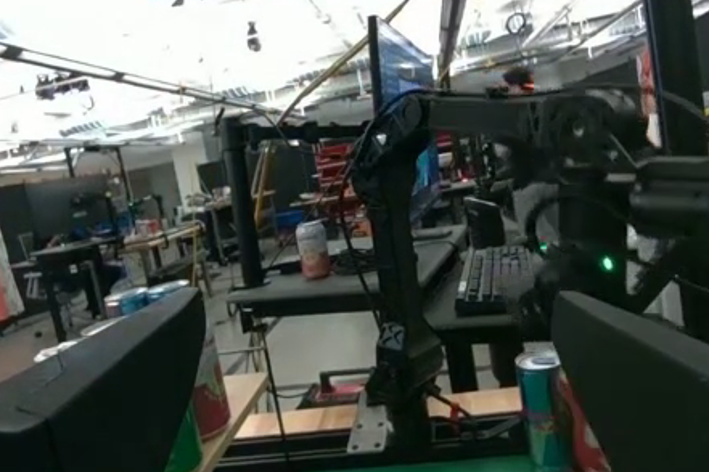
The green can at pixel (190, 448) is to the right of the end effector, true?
no

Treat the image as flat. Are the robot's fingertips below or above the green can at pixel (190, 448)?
above

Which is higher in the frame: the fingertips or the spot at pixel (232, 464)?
the fingertips

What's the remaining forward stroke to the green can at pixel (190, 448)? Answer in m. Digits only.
0.260

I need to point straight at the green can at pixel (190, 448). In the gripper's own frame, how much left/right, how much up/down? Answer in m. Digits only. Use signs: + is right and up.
(-0.135, -0.285)

